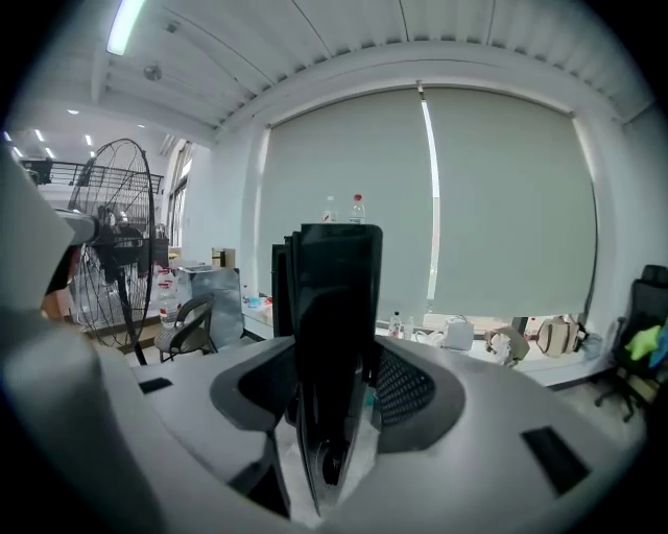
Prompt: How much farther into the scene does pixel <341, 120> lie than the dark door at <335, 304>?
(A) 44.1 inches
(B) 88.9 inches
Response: A

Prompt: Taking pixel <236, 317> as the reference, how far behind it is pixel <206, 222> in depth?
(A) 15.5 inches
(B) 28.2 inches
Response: A

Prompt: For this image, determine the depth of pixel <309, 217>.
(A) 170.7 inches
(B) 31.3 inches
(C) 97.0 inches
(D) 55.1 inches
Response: D

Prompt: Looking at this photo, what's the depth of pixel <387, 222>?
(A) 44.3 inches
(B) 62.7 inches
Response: A

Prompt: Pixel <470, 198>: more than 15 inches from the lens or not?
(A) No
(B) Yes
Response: B

